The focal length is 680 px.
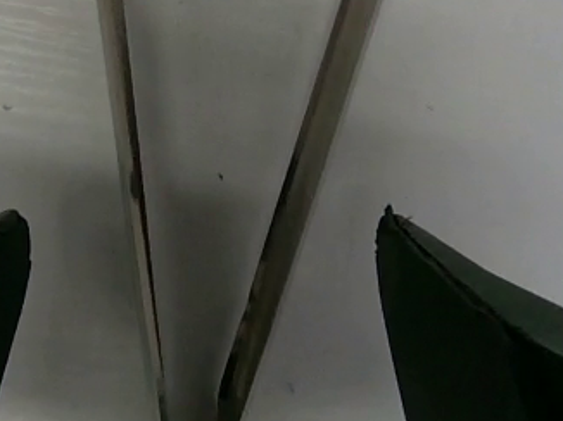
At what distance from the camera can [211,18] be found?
0.15 m

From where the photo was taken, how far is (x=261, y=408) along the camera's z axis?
20.2 centimetres

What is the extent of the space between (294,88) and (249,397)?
92mm

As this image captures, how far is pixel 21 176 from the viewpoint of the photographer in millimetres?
162

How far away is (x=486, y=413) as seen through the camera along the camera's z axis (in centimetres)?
9.1

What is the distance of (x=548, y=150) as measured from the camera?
0.600 feet

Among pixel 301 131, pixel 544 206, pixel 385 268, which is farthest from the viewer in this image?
pixel 544 206

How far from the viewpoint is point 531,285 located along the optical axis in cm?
20.1

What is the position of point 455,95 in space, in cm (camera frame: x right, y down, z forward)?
(4.3, -2.9, 17.2)

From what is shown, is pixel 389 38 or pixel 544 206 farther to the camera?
pixel 544 206

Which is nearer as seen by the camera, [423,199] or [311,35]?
[311,35]

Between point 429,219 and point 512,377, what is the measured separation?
10.5 centimetres

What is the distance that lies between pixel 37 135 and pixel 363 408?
12.3 centimetres

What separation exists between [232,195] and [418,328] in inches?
2.68

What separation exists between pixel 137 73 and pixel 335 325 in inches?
3.53

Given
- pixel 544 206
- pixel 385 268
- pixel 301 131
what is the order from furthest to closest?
pixel 544 206 > pixel 301 131 > pixel 385 268

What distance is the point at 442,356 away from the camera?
4.27 inches

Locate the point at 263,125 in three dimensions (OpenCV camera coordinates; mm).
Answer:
(-5, -21, 167)

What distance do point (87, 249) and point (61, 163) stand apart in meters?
0.02

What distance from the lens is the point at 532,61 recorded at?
0.563ft

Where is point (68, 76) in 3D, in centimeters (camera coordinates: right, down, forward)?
(-5.0, -3.1, 15.4)

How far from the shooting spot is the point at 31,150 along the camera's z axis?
6.29 inches
